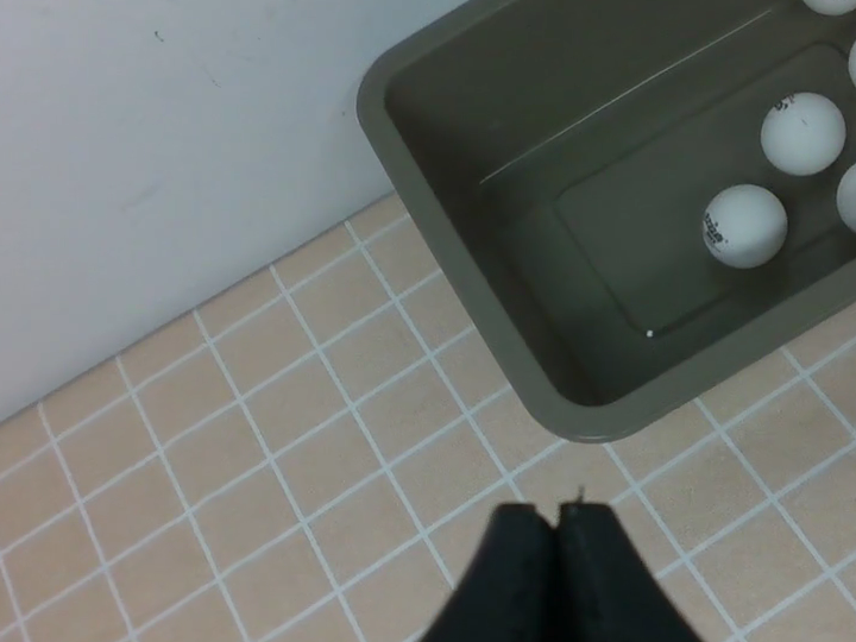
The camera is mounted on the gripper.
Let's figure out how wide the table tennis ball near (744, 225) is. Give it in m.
0.040 metres
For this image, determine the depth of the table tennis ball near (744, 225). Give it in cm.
50.7 centimetres
